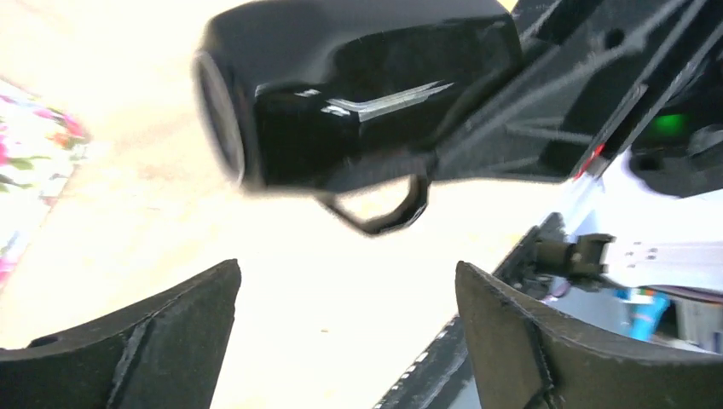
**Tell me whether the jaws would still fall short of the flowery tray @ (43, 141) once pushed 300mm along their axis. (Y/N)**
N.

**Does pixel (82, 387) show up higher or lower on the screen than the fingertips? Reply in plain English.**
Pixel (82, 387) is lower in the picture.

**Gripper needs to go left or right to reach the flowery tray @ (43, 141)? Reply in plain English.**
Should be left.

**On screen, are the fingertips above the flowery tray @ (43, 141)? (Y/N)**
N.

